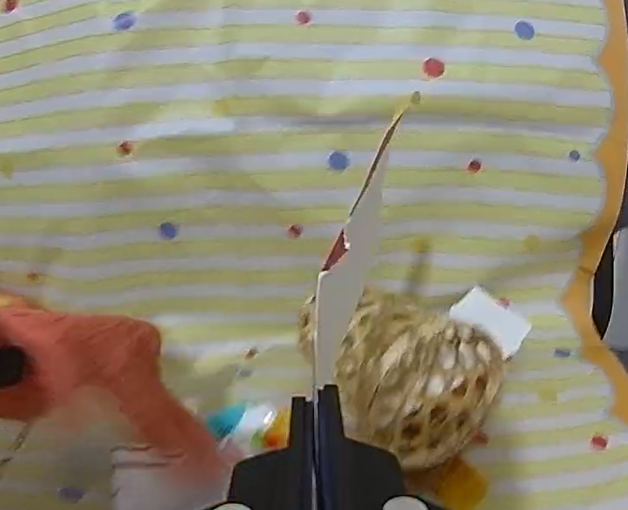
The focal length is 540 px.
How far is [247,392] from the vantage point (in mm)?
375

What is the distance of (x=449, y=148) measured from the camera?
37.5cm

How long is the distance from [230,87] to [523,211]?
23.5 cm

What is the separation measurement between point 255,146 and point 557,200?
23.1 centimetres

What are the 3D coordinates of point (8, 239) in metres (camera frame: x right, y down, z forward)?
(-0.258, -0.016, 0.402)

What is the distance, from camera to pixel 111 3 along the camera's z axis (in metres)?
0.344

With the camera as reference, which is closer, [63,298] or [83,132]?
[83,132]

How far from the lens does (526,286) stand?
0.428 m

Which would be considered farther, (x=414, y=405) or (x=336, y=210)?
(x=336, y=210)

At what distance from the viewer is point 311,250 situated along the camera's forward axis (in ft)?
1.332

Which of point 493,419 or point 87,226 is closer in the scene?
point 493,419

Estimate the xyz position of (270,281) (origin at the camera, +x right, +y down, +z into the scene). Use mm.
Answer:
(-34, 21, 419)

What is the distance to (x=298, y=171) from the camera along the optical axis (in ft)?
1.248

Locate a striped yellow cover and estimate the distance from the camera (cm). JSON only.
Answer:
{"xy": [270, 112], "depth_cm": 36.6}

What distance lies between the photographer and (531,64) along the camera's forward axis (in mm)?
352

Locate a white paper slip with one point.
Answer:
[489,318]

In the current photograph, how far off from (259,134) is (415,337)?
0.186 meters

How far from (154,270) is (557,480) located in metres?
0.328

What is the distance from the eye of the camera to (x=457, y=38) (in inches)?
13.95
